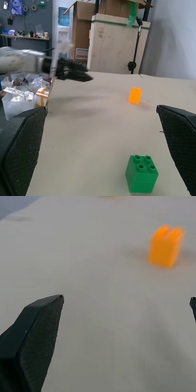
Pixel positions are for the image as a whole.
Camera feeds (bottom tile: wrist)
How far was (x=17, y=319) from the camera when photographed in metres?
0.072

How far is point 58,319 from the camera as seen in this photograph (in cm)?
9.8

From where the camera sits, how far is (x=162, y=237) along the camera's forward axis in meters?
0.221

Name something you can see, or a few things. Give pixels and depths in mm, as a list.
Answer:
- orange-yellow cube (166,245): 219 mm

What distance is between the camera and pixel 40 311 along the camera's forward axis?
0.075 m

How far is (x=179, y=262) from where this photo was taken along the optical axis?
23.4 centimetres

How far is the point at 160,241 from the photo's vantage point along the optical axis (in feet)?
0.724

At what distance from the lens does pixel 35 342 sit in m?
0.070
